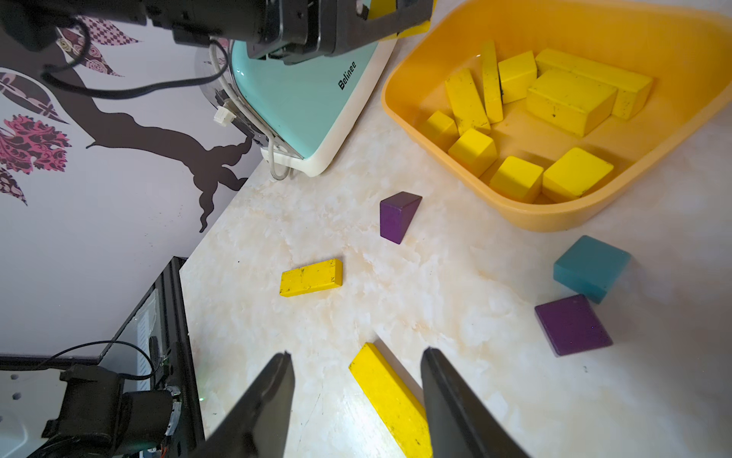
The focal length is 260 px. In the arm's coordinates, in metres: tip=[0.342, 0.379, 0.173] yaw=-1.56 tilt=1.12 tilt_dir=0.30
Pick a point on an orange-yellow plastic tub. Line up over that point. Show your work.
Orange-yellow plastic tub: pixel (649, 29)
Going straight down, the gripper lands at: (457, 386)
Gap right in the image ≈ 0.192 m
Gap up in the image ≈ 0.199 m
Image right, in the arm's axes = (cos(yaw), sin(yaw)) = (cos(-1.56), sin(-1.56)) = (0.011, -1.000)
Image up, in the arm's axes = (-sin(yaw), cos(yaw)) = (1.000, 0.011)
Move = gap right × image right + gap up × image up = 0.192 × (0.011, -1.000) + 0.199 × (1.000, 0.011) = (0.201, -0.190) m
Target = tip + move = (0.342, 0.379) + (0.201, -0.190) = (0.543, 0.189) m
Length of the move = √(0.201² + (-0.190)²) = 0.277 m
Lined up before the move (within 0.02 m)? 0.277 ≥ 0.02, so no
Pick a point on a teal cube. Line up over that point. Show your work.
Teal cube: pixel (588, 268)
Going straight down, the gripper lands at: (457, 386)
Gap right in the image ≈ 0.105 m
Gap up in the image ≈ 0.059 m
Image right, in the arm's axes = (cos(yaw), sin(yaw)) = (cos(-1.56), sin(-1.56)) = (0.011, -1.000)
Image up, in the arm's axes = (-sin(yaw), cos(yaw)) = (1.000, 0.011)
Move = gap right × image right + gap up × image up = 0.105 × (0.011, -1.000) + 0.059 × (1.000, 0.011) = (0.060, -0.104) m
Target = tip + move = (0.342, 0.379) + (0.060, -0.104) = (0.402, 0.275) m
Length of the move = √(0.060² + (-0.104)²) = 0.120 m
Lined up before the move (within 0.02 m)? 0.120 ≥ 0.02, so no
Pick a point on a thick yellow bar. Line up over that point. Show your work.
Thick yellow bar: pixel (316, 277)
Going straight down, the gripper lands at: (457, 386)
Gap right in the image ≈ -0.141 m
Gap up in the image ≈ 0.108 m
Image right, in the arm's axes = (cos(yaw), sin(yaw)) = (cos(-1.56), sin(-1.56)) = (0.011, -1.000)
Image up, in the arm's axes = (-sin(yaw), cos(yaw)) = (1.000, 0.011)
Move = gap right × image right + gap up × image up = -0.141 × (0.011, -1.000) + 0.108 × (1.000, 0.011) = (0.106, 0.142) m
Target = tip + move = (0.342, 0.379) + (0.106, 0.142) = (0.448, 0.521) m
Length of the move = √(0.106² + 0.142²) = 0.177 m
Lined up before the move (within 0.02 m)? 0.177 ≥ 0.02, so no
